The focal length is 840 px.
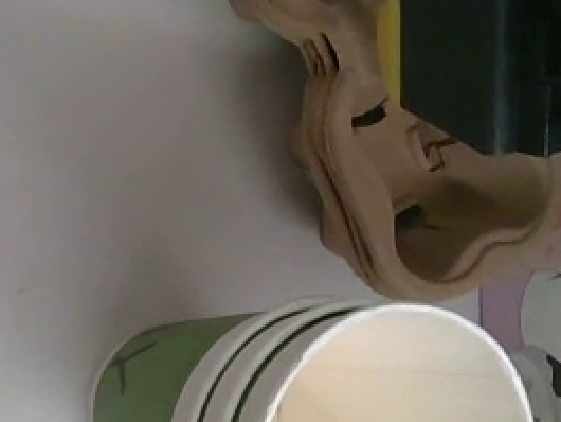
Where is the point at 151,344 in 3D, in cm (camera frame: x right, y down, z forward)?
(-4.4, 4.6, 28.0)

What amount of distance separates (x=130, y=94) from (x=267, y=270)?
0.308ft

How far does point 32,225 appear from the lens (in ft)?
0.99

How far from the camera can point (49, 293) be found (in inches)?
11.98

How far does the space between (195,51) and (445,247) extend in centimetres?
12.9

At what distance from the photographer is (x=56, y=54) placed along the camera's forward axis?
1.030ft

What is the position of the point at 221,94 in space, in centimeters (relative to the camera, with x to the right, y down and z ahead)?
(-2.6, -4.8, 35.2)

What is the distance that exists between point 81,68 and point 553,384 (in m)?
0.24

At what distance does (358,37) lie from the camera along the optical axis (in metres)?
0.32

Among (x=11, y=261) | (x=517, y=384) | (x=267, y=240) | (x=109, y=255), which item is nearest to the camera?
(x=517, y=384)

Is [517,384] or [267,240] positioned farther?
[267,240]

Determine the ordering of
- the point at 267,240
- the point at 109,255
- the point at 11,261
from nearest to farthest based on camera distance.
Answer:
the point at 11,261 → the point at 109,255 → the point at 267,240

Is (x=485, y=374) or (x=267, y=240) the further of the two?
(x=267, y=240)

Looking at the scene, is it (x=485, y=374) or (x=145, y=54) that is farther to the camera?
(x=145, y=54)

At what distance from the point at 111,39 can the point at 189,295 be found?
0.350 ft

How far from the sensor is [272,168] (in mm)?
363

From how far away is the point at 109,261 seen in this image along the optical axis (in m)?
0.32

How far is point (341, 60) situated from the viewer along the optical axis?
12.45 inches

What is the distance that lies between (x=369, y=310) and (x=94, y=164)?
153mm

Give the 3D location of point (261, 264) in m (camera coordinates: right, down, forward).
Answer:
(-0.009, 0.023, 0.357)

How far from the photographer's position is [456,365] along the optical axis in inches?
9.27

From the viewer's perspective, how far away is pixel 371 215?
32.3 cm

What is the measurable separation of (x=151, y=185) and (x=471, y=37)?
0.458 feet
